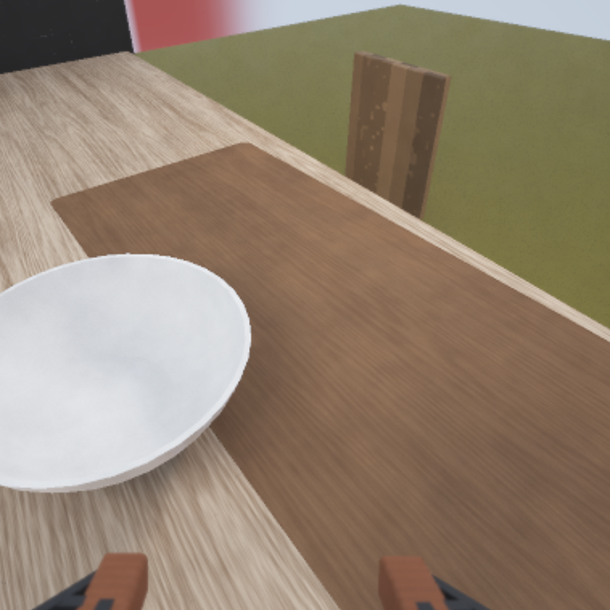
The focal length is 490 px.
distance gripper fingertips→the bowl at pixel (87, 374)? [mm]
=> 233 millimetres
The spot at pixel (604, 493): left or right of the hand?
=> Right
Still short of the spot at pixel (292, 247) after the jaws advance 100 millimetres straight ahead? Return a boolean.
=> True
Need the left-right offset of the spot at pixel (272, 364) wrt the fingertips. [mm]
=> 10 millimetres right
Which way to the spot at pixel (292, 247) from the tool tip, left or right?
=> Right
Determine the axial distance between the fingertips and the spot at pixel (604, 493). [mm]
=> 136 millimetres
